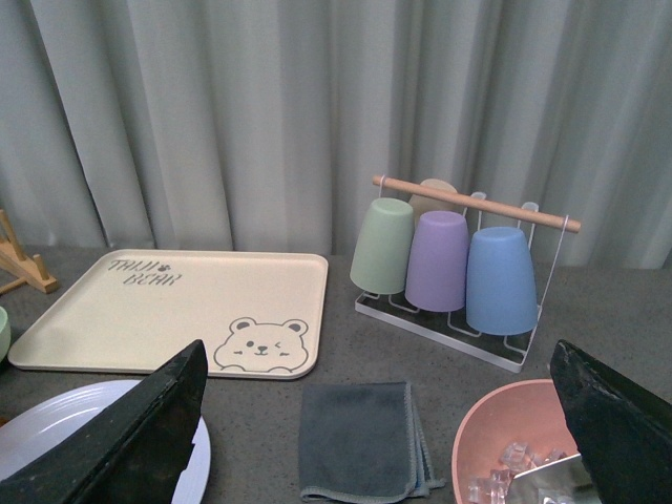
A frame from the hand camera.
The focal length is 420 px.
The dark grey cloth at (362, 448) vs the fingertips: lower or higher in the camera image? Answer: lower
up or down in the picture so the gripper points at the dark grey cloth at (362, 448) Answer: down
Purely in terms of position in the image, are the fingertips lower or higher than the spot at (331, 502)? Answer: higher
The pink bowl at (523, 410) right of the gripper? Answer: yes
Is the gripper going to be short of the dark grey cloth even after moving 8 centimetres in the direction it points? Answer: yes
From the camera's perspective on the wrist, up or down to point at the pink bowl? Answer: down
